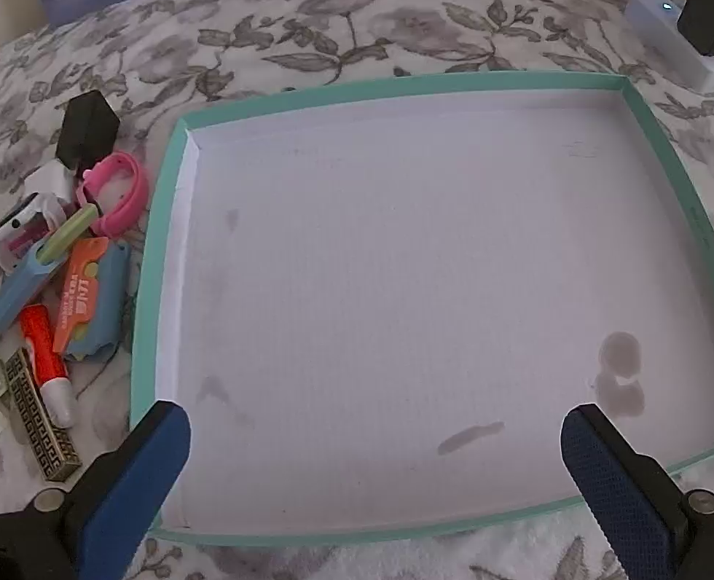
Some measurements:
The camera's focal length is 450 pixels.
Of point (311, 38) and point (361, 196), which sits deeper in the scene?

Point (311, 38)

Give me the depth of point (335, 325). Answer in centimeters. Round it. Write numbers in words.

Twenty-one centimetres

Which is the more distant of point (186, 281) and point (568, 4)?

Point (568, 4)

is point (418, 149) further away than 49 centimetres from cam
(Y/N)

N

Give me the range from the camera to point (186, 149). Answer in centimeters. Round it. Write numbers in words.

Twenty-five centimetres

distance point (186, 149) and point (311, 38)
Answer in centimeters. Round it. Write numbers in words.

Fifteen centimetres

